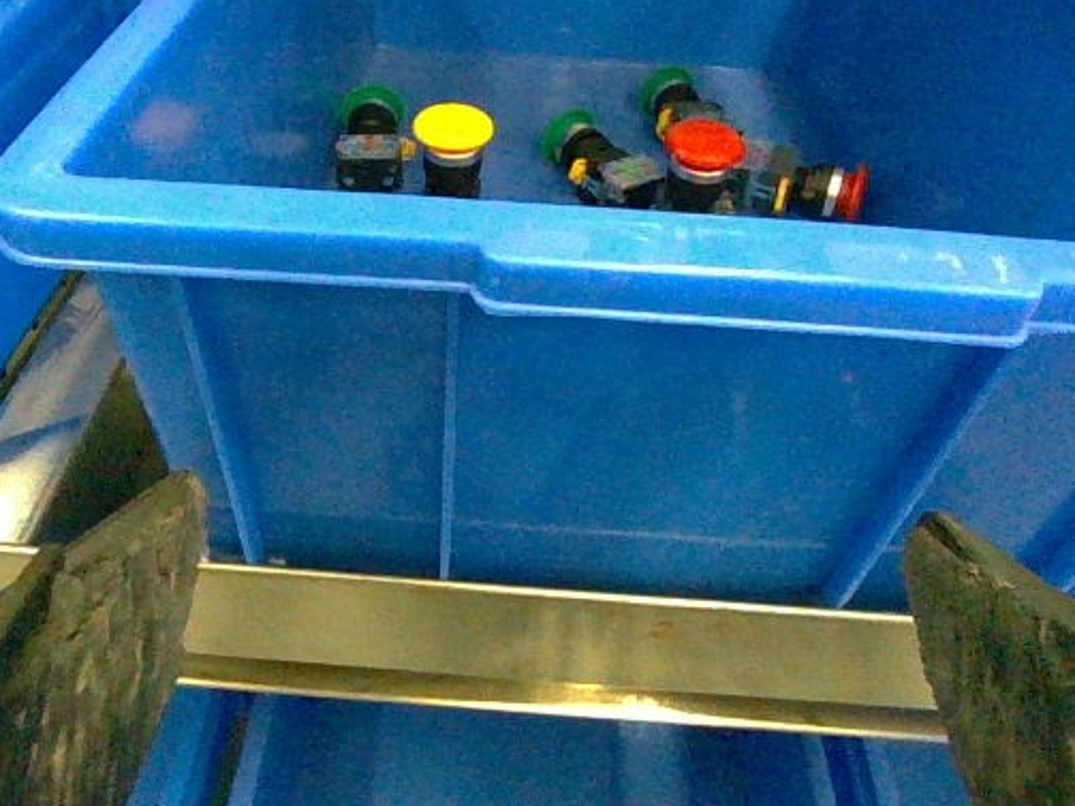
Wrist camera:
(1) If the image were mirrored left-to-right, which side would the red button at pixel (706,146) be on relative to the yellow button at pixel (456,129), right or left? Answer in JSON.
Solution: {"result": "left"}
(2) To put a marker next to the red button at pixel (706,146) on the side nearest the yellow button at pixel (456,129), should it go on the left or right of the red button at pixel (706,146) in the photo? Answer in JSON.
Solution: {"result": "left"}
